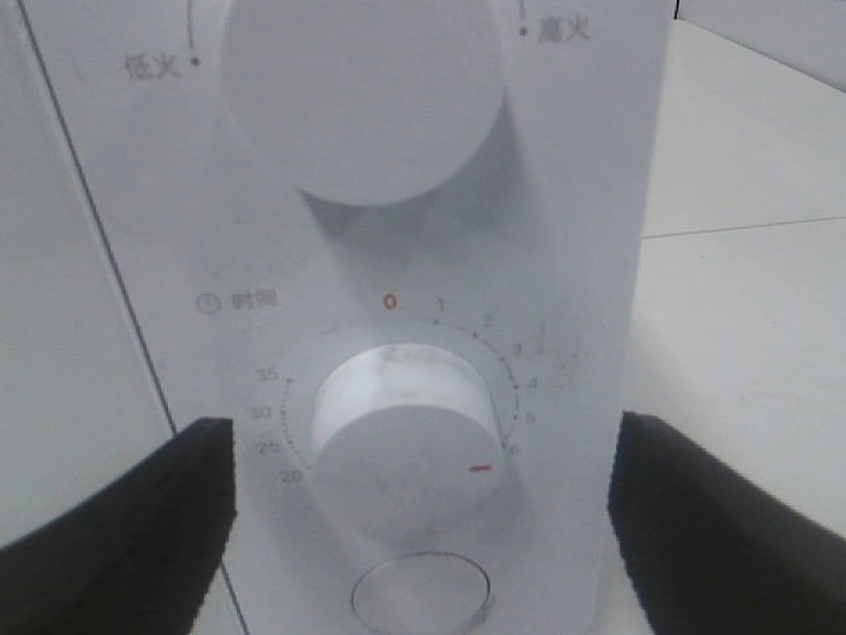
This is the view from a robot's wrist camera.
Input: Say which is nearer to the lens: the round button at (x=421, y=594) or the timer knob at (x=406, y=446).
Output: It's the timer knob.
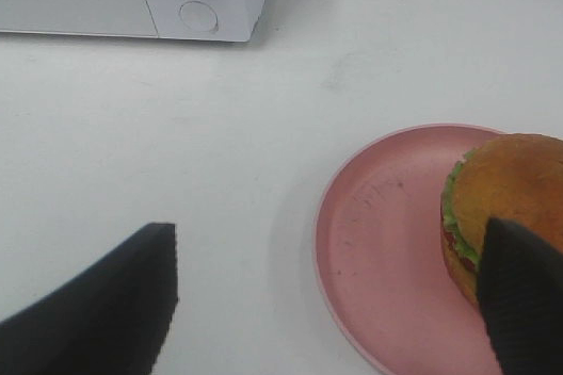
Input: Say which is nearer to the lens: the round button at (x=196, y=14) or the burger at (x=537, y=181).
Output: It's the burger.
